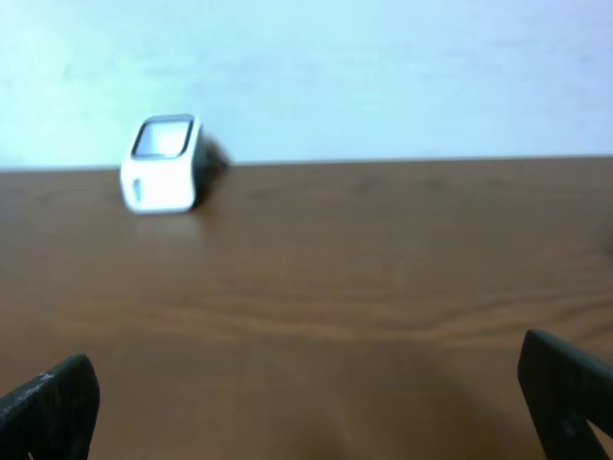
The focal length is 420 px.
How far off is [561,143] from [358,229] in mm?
340

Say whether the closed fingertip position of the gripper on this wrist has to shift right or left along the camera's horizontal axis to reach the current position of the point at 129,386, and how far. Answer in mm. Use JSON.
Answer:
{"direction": "left", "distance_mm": 125}

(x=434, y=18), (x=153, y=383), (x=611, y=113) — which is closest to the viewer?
(x=153, y=383)

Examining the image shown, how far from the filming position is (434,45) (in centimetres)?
52.6

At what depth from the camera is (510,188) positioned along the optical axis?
51.6cm

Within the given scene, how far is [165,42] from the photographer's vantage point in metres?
0.548

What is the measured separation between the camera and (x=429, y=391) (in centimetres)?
28.0

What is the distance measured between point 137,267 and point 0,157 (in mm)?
439

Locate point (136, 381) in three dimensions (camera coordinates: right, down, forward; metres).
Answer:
(-0.124, 0.110, 0.298)

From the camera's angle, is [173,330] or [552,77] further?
[552,77]

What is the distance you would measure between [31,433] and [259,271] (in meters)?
0.333

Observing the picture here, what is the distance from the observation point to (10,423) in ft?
0.215

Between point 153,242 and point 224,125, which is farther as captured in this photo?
point 224,125

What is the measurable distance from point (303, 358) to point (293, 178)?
31.6cm

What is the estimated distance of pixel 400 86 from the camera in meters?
0.554

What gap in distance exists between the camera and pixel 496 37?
0.517m

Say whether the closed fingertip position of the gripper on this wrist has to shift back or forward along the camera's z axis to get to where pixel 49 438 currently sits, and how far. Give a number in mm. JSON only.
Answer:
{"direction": "back", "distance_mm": 21}

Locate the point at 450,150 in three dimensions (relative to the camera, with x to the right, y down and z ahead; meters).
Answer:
(0.204, -0.114, 0.594)

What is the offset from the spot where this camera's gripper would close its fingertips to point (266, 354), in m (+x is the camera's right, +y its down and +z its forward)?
(-0.028, 0.060, 0.219)

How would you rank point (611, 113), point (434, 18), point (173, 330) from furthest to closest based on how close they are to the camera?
point (611, 113) → point (434, 18) → point (173, 330)

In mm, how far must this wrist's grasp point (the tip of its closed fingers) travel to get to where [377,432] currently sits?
191

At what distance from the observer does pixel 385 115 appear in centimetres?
57.6

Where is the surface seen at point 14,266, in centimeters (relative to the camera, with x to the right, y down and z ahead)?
(-31.2, 3.9, 43.1)

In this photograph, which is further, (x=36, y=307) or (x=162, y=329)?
(x=36, y=307)

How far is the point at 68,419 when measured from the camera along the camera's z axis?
79 mm

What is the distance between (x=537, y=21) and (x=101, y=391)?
1.971 feet

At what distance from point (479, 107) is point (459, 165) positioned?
8.0cm
